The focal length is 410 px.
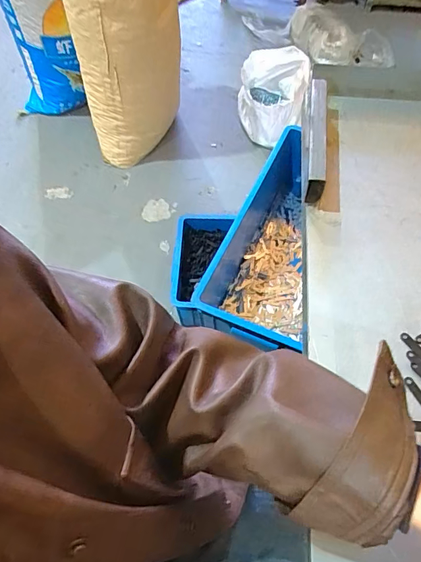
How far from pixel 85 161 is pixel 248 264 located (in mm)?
937

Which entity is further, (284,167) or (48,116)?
(48,116)

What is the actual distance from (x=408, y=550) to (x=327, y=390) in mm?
150

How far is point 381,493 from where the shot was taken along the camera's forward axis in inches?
8.61

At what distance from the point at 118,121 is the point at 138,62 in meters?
0.24

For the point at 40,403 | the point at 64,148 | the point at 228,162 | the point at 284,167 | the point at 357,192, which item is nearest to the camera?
the point at 40,403

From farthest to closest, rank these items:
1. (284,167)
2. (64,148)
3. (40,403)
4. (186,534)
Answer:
(64,148), (284,167), (186,534), (40,403)

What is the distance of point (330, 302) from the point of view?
405 mm

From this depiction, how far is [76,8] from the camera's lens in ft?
3.96

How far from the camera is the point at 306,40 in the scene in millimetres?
1993

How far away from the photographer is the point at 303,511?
0.826 feet

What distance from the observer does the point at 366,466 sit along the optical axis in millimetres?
222

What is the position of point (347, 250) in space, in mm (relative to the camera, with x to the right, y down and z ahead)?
(152, -34, 440)

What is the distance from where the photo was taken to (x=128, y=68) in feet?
4.29

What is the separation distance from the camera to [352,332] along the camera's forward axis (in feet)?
1.27

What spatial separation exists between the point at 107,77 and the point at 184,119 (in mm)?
579

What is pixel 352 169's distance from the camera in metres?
0.50

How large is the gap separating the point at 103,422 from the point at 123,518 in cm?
5.2

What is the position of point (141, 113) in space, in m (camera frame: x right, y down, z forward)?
(-0.232, -0.587, 1.487)

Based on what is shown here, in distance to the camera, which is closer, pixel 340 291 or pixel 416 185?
pixel 340 291

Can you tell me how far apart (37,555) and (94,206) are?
60.76 inches

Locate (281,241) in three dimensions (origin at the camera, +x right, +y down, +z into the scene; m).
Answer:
(0.211, -0.116, 1.177)

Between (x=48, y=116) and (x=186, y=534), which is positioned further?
(x=48, y=116)
